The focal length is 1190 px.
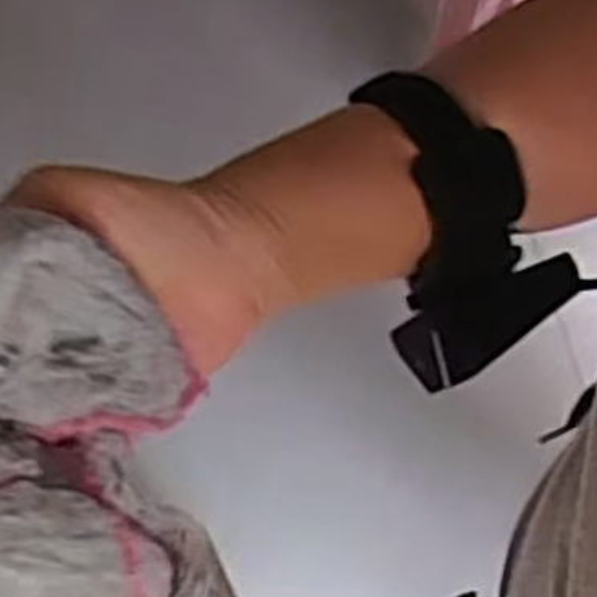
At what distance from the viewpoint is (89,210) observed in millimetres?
361

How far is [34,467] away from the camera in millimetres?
345

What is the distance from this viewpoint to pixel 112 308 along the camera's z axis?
34.4 centimetres

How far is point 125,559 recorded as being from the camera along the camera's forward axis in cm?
34.5

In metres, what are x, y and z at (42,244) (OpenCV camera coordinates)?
(-0.068, -0.014, 0.324)

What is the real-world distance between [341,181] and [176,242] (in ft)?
0.195

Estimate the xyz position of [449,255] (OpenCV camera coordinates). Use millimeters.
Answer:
(54, -15, 421)

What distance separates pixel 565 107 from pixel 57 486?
0.208 meters

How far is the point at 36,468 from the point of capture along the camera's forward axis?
1.133 feet

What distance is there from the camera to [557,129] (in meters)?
0.404

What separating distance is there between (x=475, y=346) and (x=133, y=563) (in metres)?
0.151

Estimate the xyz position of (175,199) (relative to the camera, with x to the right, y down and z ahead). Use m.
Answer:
(-0.038, -0.031, 0.374)

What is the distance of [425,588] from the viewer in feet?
4.790

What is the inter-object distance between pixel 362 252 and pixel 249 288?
43mm

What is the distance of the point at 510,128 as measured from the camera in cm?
40.5

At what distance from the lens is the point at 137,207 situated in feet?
1.209

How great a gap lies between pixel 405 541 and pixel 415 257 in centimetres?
110.4
